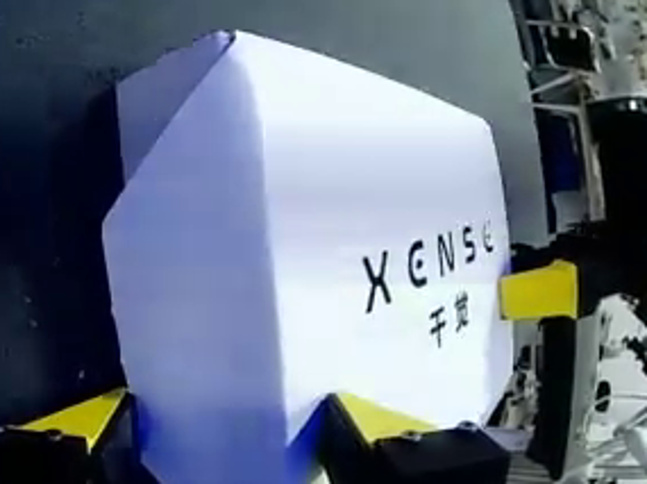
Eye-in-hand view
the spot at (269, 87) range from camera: 9.5 centimeters.
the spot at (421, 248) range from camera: 15.2 centimeters.
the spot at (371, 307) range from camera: 12.4 centimeters.
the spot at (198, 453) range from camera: 10.2 centimeters.
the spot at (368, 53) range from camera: 22.5 centimeters.
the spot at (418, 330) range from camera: 14.8 centimeters.
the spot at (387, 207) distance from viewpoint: 13.3 centimeters.
